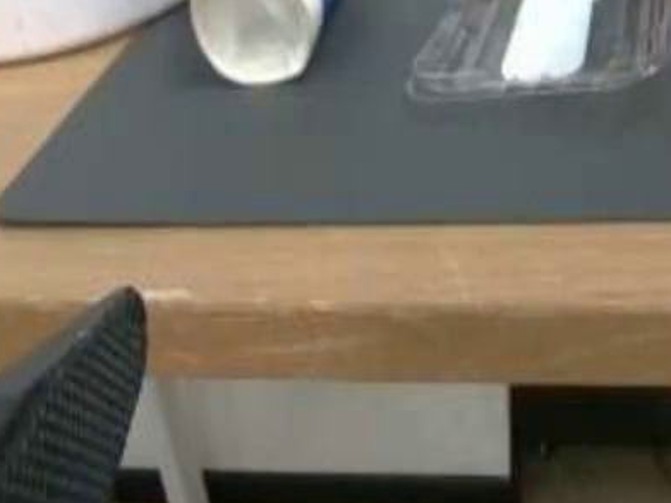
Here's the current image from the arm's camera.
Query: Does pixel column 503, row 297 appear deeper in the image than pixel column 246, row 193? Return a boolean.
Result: False
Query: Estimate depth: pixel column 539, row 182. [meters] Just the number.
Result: 0.286
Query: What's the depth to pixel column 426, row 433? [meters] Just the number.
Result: 1.119
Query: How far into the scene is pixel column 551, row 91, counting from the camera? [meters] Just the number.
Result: 0.313
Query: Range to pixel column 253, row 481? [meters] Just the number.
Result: 1.209
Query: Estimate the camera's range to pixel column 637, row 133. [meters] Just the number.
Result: 0.296
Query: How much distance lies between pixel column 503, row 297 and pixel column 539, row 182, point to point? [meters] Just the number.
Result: 0.051
